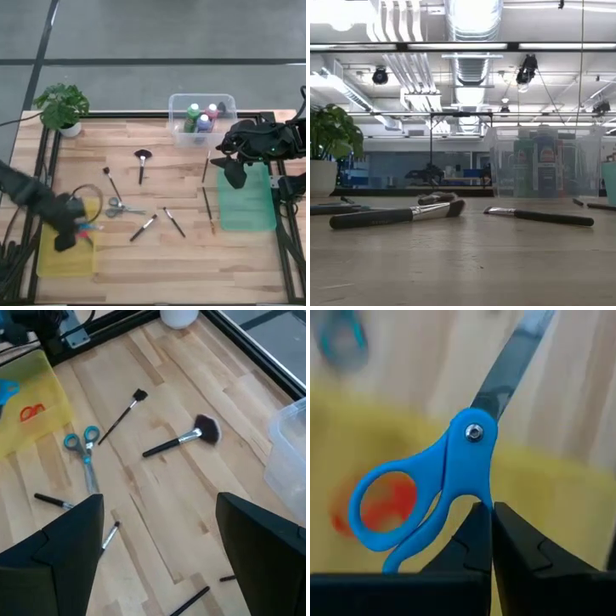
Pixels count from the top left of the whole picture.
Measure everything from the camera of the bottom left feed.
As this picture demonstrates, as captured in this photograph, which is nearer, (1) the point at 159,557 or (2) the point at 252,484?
(1) the point at 159,557

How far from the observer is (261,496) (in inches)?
18.22

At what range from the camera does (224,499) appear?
0.365ft

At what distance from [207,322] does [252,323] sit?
4.796ft

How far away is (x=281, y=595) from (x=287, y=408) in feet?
1.107

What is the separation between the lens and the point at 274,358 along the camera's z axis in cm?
57.7

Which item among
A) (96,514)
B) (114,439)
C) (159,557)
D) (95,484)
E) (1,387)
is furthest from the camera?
(1,387)

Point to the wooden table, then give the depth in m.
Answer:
[150,494], 0.487 m

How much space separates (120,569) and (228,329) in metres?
0.557

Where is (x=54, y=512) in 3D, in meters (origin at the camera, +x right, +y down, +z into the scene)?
(-0.178, 0.090, 0.492)

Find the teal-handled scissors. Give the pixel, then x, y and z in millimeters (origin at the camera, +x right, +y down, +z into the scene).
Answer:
(82,449), at (-140, -26, 544)

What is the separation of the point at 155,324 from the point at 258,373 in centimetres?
29.0

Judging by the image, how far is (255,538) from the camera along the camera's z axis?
0.278 feet

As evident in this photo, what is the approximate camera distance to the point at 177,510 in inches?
18.44

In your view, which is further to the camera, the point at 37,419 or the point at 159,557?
the point at 37,419

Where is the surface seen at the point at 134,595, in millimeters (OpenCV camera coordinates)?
(-28, 200, 416)

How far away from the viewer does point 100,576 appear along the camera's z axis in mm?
434

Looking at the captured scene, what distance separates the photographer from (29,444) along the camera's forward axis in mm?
569

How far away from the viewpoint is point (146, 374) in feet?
2.030
